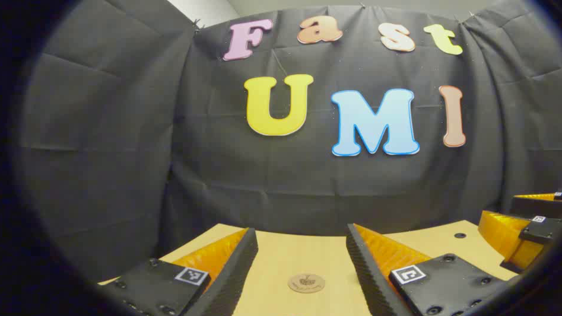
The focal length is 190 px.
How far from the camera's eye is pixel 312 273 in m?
0.458

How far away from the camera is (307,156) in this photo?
0.862 meters

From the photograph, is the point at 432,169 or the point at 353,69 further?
the point at 353,69

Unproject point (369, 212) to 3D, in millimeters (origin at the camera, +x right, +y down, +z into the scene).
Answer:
(399, 296, 777)

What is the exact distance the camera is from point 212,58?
0.994 metres

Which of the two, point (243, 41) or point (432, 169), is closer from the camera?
point (432, 169)

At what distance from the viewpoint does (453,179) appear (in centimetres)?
64.7

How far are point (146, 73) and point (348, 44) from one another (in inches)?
48.46

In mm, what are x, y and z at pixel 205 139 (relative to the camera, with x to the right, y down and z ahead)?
(-418, -106, 978)

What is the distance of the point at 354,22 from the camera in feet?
2.602

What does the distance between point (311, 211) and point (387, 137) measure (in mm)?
518

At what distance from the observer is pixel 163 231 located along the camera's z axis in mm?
976

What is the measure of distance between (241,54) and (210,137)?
1.908ft

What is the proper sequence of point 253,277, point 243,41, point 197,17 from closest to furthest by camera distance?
point 253,277 < point 243,41 < point 197,17

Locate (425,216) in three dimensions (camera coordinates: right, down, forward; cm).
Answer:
(69.4, 35.3, 69.2)

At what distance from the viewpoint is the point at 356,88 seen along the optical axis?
797 millimetres

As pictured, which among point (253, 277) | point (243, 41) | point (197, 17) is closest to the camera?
point (253, 277)

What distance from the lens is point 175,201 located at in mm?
1018

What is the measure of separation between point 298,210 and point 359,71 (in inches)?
32.76

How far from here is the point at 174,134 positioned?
1023 mm

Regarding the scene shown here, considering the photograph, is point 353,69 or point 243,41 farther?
point 243,41

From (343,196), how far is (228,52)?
113.4cm

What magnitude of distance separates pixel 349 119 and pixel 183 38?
1.414 meters
